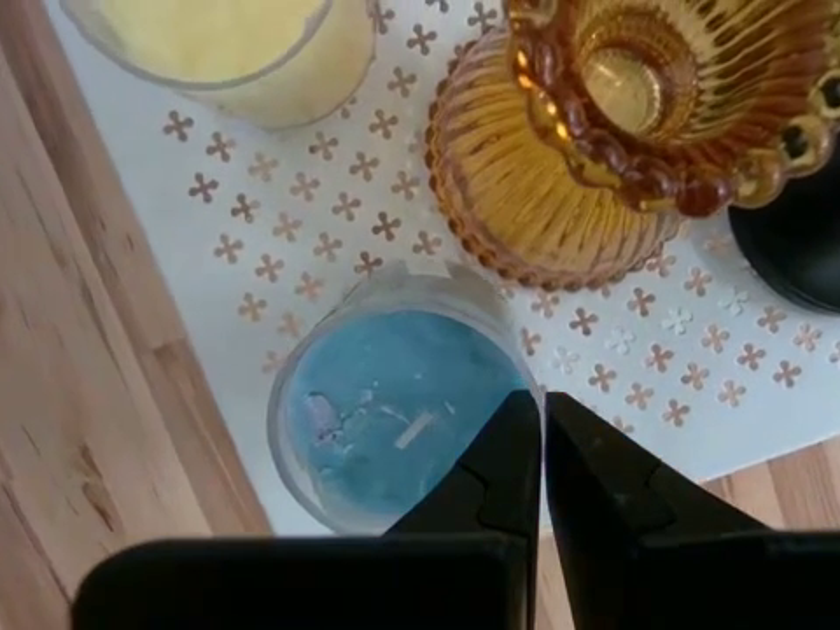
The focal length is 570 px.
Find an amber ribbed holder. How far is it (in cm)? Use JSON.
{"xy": [590, 128], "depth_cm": 6.0}
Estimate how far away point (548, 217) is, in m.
0.123
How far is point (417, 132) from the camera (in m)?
0.143
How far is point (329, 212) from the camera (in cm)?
14.5
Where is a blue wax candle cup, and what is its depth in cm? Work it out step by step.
Pixel: (399, 385)
Endpoints: (312, 476), (464, 324)
Size in pixels = sqrt((464 - 312)^2 + (476 - 324)^2) = 215 px
Physical size: about 4.1 cm
Distance = focal length * physical size / size in pixels = 570 * 4.1 / 215 = 10.9 cm
